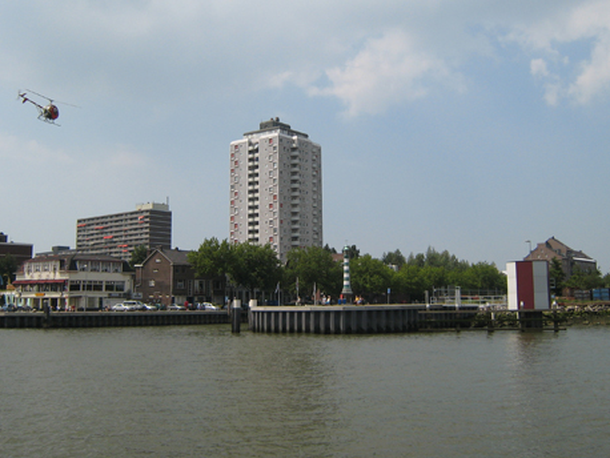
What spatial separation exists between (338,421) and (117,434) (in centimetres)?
730

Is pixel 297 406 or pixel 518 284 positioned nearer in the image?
pixel 297 406

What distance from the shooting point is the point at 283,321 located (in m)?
72.4

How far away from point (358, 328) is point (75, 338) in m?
29.5

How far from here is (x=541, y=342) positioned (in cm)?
5521

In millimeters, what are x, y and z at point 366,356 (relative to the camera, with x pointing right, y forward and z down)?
(4268, 44143, 8761)

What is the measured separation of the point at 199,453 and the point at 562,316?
67.8 m

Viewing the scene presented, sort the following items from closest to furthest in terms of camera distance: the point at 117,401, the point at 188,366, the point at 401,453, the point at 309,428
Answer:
the point at 401,453, the point at 309,428, the point at 117,401, the point at 188,366

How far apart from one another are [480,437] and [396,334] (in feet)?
162

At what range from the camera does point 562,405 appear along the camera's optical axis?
960 inches

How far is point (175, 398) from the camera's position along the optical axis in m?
27.1

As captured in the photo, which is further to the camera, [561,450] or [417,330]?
[417,330]

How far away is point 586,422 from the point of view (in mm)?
21397

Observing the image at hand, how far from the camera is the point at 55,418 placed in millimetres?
23471

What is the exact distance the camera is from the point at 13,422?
75.3 ft

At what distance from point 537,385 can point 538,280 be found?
165 feet

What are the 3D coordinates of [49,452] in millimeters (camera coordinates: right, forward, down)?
(-7369, 18830, 6454)

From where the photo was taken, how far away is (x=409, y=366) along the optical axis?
37044 millimetres

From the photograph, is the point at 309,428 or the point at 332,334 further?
the point at 332,334

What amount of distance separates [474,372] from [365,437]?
16.5 metres

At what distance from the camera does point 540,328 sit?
72544 millimetres

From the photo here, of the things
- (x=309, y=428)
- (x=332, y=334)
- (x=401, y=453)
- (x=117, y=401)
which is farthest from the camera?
(x=332, y=334)

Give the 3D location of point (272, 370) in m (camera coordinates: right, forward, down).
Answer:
(-1.83, 36.35, 8.02)
